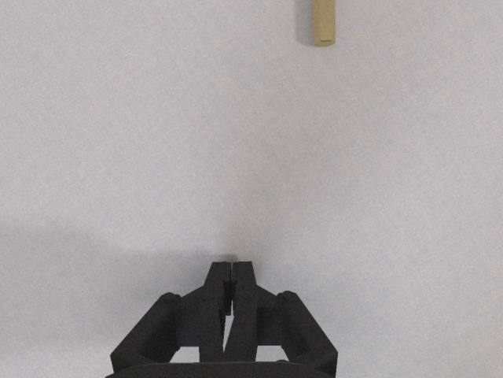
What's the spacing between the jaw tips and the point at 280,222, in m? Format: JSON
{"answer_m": 0.034}
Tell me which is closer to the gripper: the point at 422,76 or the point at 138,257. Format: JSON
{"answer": "point at 138,257"}
